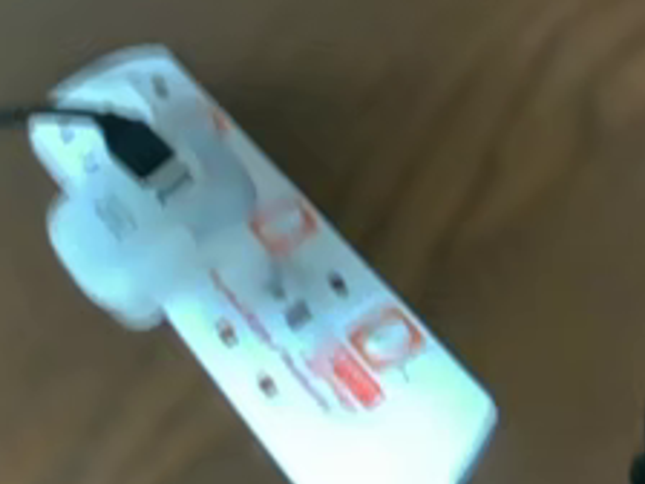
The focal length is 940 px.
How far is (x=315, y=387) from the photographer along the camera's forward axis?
1.027 ft

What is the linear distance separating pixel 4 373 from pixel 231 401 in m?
0.101

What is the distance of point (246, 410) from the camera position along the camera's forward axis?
0.315m

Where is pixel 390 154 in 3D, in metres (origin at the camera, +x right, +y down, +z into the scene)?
(0.024, -0.034, 0.371)

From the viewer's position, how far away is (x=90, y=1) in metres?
0.421

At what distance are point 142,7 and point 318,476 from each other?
0.227 metres

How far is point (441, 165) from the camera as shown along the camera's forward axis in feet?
1.204

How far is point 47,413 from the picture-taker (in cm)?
34.7

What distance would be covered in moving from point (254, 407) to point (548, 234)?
0.399 ft

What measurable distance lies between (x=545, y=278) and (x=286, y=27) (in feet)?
0.488

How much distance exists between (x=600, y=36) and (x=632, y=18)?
0.013 meters

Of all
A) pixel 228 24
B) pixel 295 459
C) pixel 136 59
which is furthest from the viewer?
pixel 228 24

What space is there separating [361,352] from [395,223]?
6.3 centimetres

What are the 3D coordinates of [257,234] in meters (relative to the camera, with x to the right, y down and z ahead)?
(-0.024, -0.003, 0.337)

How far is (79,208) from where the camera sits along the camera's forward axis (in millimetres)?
310

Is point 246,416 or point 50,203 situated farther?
point 50,203

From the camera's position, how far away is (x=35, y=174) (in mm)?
388

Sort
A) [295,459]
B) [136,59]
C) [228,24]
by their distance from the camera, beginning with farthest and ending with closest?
1. [228,24]
2. [136,59]
3. [295,459]

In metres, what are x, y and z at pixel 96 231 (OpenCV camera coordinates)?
(-0.076, -0.003, 0.307)

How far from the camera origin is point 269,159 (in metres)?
0.377

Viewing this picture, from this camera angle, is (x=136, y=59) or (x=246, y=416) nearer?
(x=246, y=416)

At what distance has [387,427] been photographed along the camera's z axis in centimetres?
30.5
